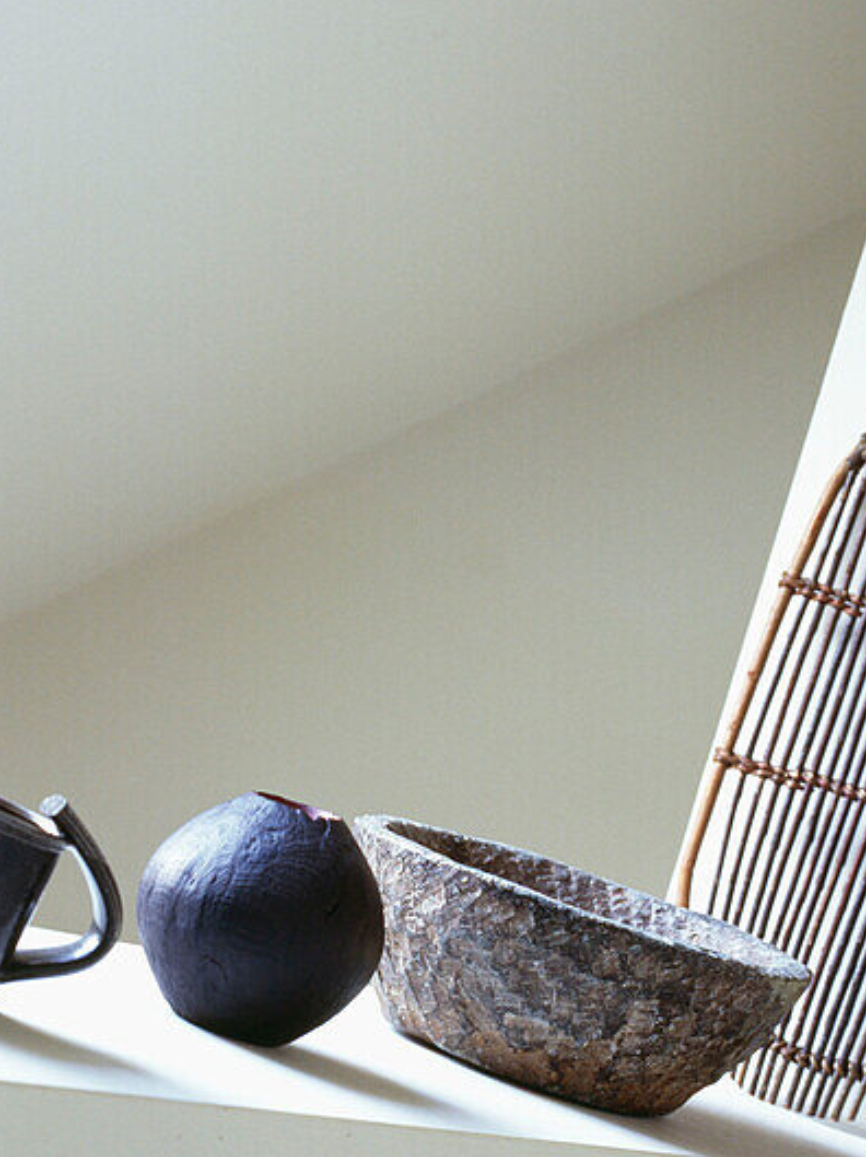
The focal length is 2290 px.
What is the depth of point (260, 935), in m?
1.261
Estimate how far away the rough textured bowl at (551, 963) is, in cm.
139.3
